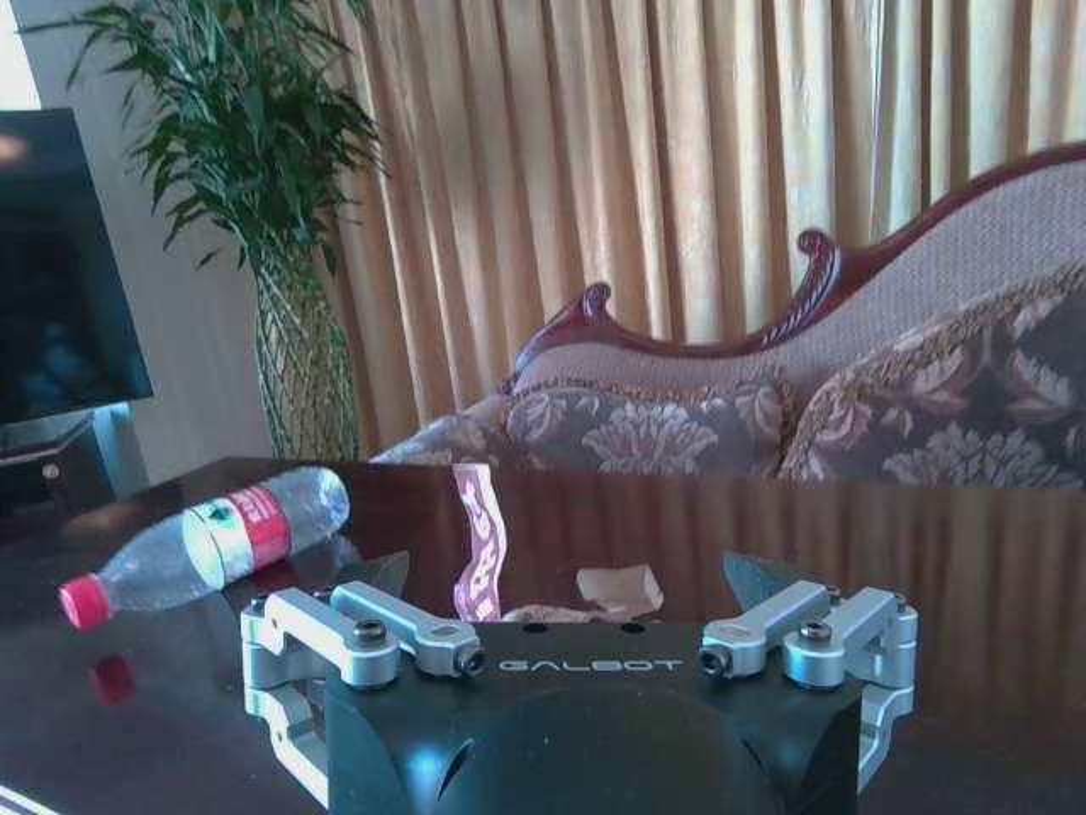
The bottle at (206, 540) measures 6 cm across.
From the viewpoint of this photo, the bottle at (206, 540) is 48 cm away.
